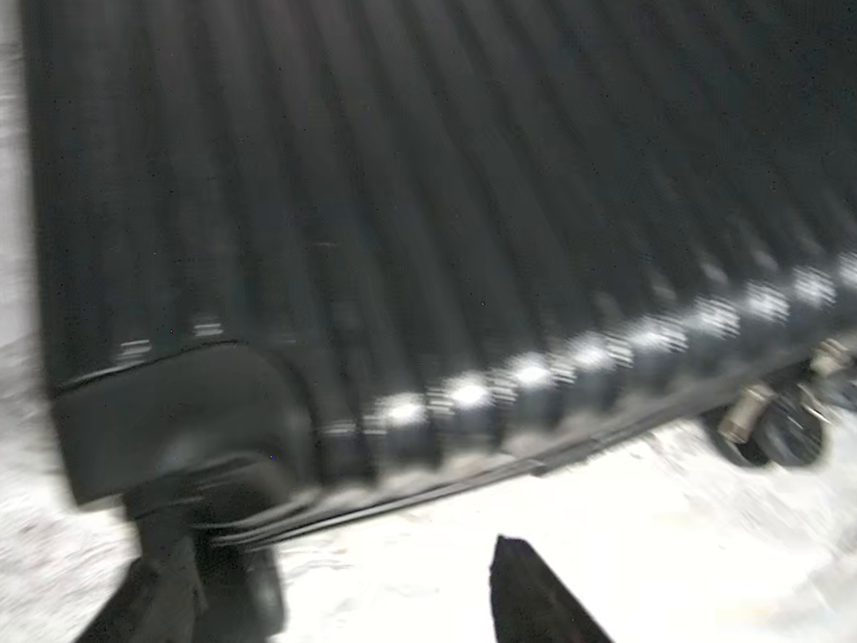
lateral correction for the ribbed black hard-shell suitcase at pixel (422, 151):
right
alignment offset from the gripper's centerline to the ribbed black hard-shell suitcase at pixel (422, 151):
right: 0.9 inches, up: 1.8 inches
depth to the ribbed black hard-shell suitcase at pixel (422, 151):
6.9 inches
